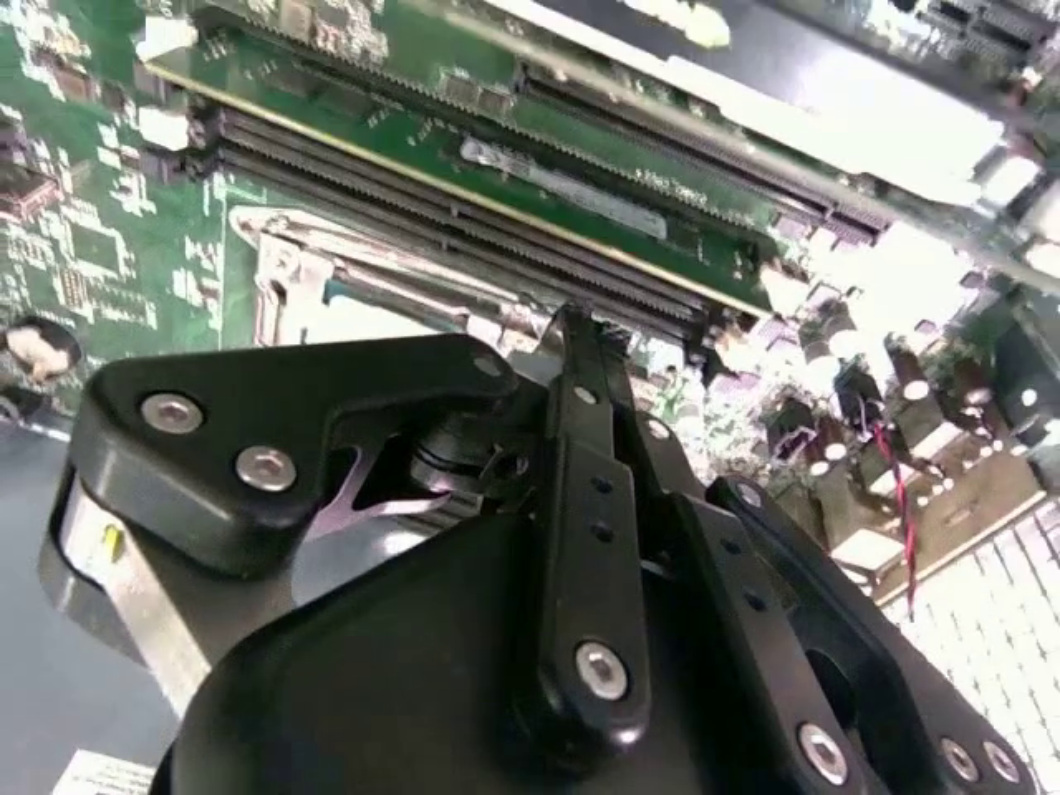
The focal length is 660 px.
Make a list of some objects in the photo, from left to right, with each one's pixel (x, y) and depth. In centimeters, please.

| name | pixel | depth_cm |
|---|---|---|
| green circuit board | [130, 264] | 19.6 |
| black memory slot | [240, 128] | 15.8 |
| black memory slot | [335, 70] | 14.5 |
| black memory slot | [421, 227] | 16.9 |
| black memory slot | [792, 199] | 14.5 |
| black capacitor | [792, 428] | 18.9 |
| black capacitor | [814, 454] | 19.4 |
| black capacitor | [830, 434] | 18.9 |
| black capacitor | [840, 332] | 16.7 |
| black capacitor | [860, 398] | 17.4 |
| black capacitor | [911, 380] | 16.9 |
| black capacitor | [971, 381] | 17.1 |

